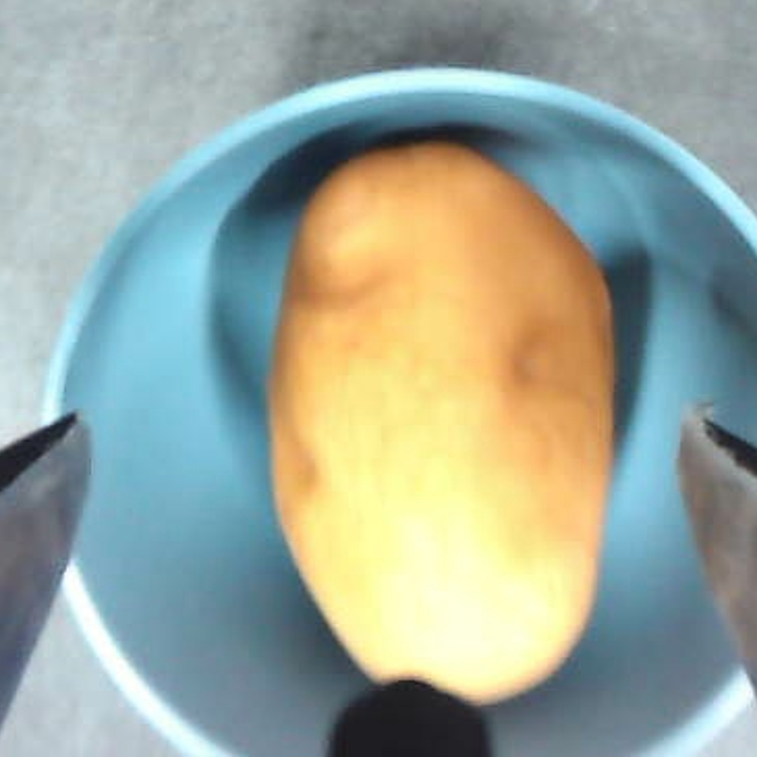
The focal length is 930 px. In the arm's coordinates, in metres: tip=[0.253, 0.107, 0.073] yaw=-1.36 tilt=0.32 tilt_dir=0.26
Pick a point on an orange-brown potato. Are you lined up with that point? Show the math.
Orange-brown potato: pixel (440, 413)
Spot straight below the gripper: (397, 435)
Gap right in the image: about 0.006 m
Gap up in the image: about 0.003 m
Image right, in the arm's axes = (cos(yaw), sin(yaw)) = (cos(-1.36), sin(-1.36)) = (0.209, -0.978)
Image up, in the arm's axes = (-sin(yaw), cos(yaw)) = (0.978, 0.209)
Move = gap right * image right + gap up * image up = 0.006 * (0.209, -0.978) + 0.003 * (0.978, 0.209) = (0.004, -0.005) m
Target = tip + move = (0.253, 0.107) + (0.004, -0.005) = (0.257, 0.102) m
Distance to move = sqrt(0.004^2 + (-0.005)^2) = 0.006 m
Lined up (within 0.02 m)? 0.006 < 0.02, so yes
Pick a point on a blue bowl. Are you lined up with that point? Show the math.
Blue bowl: pixel (144, 444)
Spot straight below the gripper: (397, 435)
Gap right in the image: about -0.044 m
Gap up in the image: about -0.010 m
Image right, in the arm's axes = (cos(yaw), sin(yaw)) = (cos(-1.36), sin(-1.36)) = (0.209, -0.978)
Image up, in the arm's axes = (-sin(yaw), cos(yaw)) = (0.978, 0.209)
Move = gap right * image right + gap up * image up = -0.044 * (0.209, -0.978) + (-0.010) * (0.978, 0.209) = (-0.019, 0.041) m
Target = tip + move = (0.253, 0.107) + (-0.019, 0.041) = (0.234, 0.148) m
Distance to move = sqrt((-0.019)^2 + 0.041^2) = 0.045 m
Lined up (within 0.02 m)? 0.045 >= 0.02, so no
